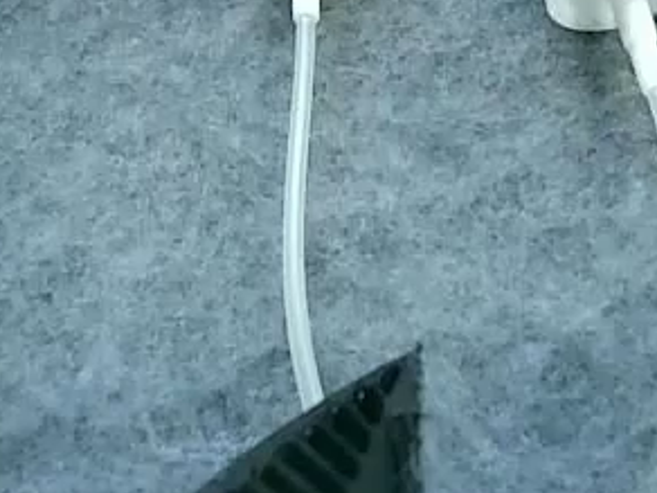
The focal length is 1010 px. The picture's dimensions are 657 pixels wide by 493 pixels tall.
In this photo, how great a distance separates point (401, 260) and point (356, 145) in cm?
2.1

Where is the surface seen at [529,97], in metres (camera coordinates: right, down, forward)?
(0.032, -0.024, 0.160)

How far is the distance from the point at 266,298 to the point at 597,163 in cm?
5.6

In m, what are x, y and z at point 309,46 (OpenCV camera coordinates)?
(-0.003, -0.033, 0.170)

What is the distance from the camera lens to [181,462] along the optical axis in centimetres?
15.6

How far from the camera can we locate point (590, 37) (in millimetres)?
161

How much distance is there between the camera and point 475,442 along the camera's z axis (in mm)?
147

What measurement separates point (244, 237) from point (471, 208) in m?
0.037

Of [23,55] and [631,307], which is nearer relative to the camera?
[631,307]

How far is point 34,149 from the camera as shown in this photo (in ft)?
0.587

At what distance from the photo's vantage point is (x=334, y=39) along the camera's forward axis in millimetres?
172

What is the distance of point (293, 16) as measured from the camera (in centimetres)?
16.8

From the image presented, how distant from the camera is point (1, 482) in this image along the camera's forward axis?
0.162m

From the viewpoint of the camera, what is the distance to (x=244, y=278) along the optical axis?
16.3cm

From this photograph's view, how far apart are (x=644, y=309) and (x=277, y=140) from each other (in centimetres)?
6.5

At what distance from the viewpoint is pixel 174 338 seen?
162mm

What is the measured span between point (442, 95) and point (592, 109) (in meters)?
0.024

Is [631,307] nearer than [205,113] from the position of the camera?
Yes

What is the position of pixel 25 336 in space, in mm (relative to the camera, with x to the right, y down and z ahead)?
(-47, 14, 169)
